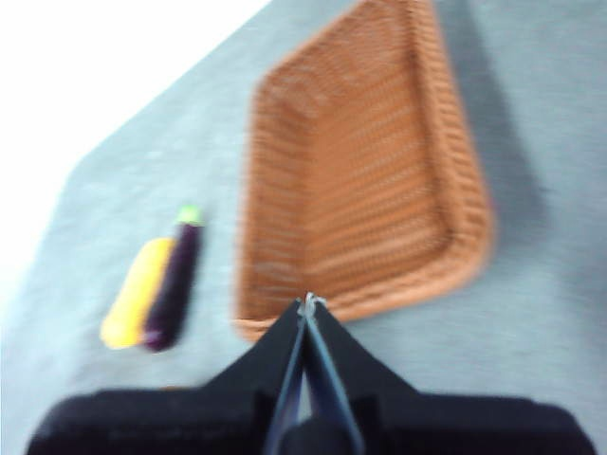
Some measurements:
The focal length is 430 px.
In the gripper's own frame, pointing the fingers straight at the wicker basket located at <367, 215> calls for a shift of 0.046 metres to the right and 0.043 metres down.
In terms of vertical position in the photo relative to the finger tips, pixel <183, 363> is further down.
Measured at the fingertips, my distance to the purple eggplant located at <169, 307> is 0.353 metres.
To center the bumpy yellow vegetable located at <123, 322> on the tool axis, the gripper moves 0.193 metres to the left and 0.181 metres down.
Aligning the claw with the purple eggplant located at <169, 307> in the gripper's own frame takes 0.147 metres to the left and 0.169 metres down.
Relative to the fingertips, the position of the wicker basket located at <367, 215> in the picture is higher.
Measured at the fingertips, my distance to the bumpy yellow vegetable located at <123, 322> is 0.373 metres.
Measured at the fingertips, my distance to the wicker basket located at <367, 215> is 0.214 metres.
